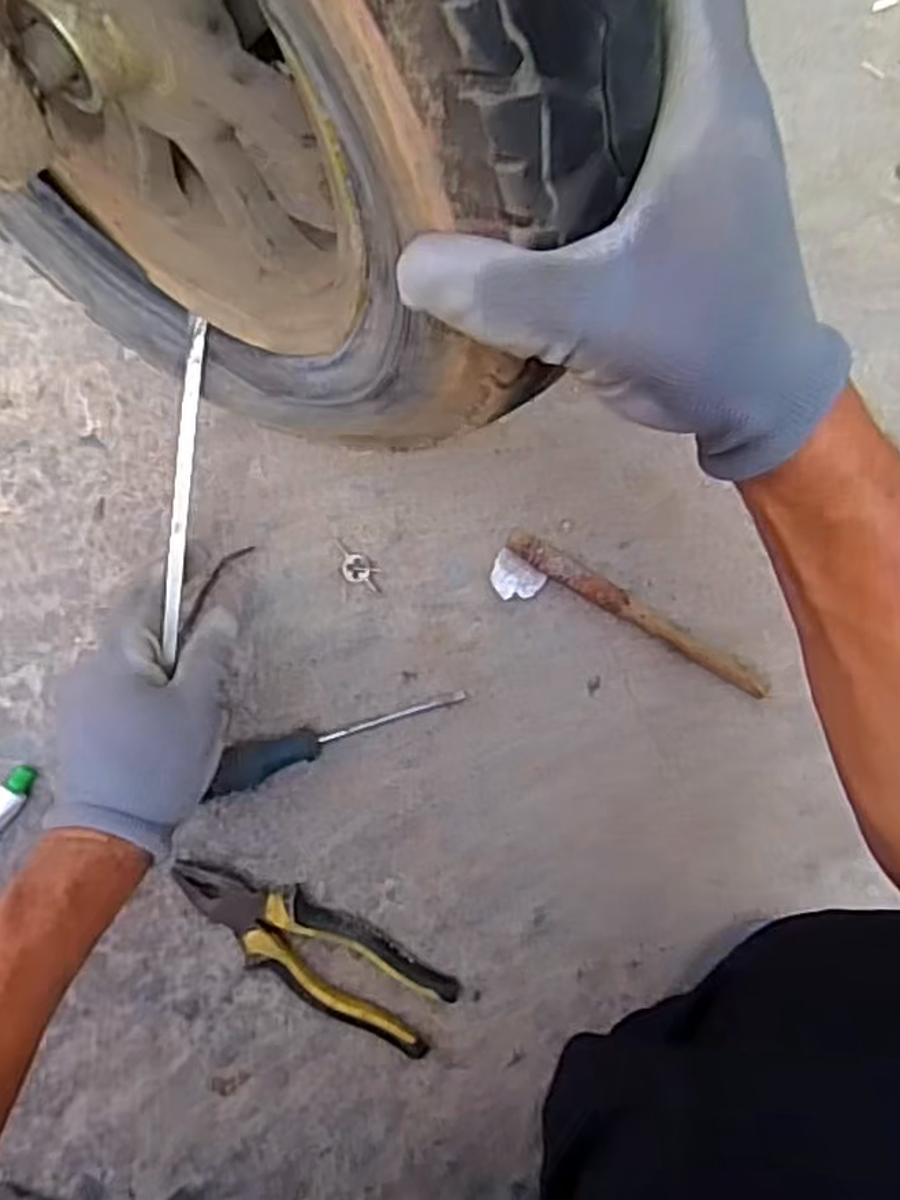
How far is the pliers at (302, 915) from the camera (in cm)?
54.0
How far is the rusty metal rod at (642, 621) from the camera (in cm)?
56.3
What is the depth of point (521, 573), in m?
0.559
